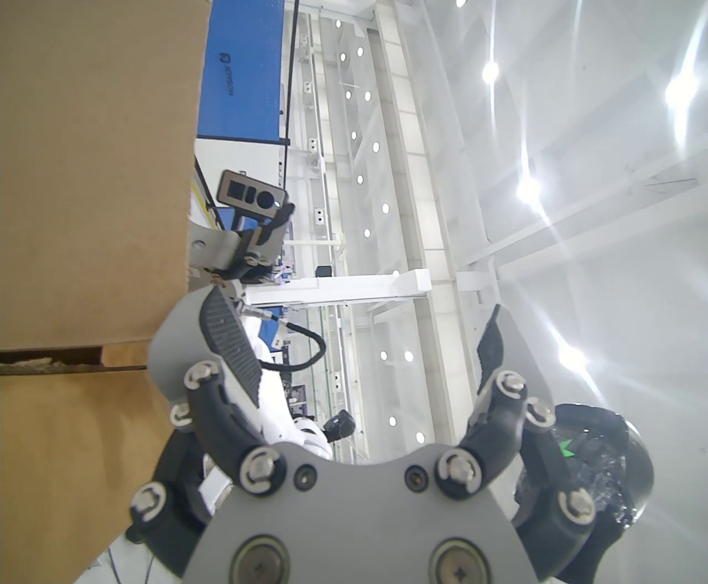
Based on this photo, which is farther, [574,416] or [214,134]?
[214,134]

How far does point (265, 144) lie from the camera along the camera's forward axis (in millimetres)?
2860

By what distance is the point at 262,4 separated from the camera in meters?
1.638

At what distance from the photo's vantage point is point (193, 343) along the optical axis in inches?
3.32

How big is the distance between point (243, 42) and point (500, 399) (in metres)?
2.765

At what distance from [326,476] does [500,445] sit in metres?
0.044

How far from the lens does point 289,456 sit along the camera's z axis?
2.59 inches

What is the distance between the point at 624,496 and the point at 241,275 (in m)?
0.582

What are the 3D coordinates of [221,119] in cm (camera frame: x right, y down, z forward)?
(-135.9, -167.4, 248.4)

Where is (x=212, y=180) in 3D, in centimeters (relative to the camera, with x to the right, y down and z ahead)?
(-190.5, -143.1, 331.9)

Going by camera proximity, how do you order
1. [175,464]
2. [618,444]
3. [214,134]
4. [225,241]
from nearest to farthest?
[175,464]
[225,241]
[618,444]
[214,134]

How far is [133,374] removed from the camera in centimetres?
26.0

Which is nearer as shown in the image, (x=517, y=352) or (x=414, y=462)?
(x=414, y=462)

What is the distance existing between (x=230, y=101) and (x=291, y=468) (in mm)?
3099

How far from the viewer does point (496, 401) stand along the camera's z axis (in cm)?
7.6

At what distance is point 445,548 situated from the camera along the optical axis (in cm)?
5.1

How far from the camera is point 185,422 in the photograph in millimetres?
73

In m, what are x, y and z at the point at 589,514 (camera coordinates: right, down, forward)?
(0.056, 0.054, 0.058)

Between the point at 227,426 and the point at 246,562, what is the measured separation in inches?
1.22

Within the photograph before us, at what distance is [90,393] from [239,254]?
161 millimetres

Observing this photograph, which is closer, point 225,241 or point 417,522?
point 417,522

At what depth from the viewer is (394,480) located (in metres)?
0.061

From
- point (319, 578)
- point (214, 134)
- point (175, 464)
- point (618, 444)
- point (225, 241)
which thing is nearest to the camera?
point (319, 578)
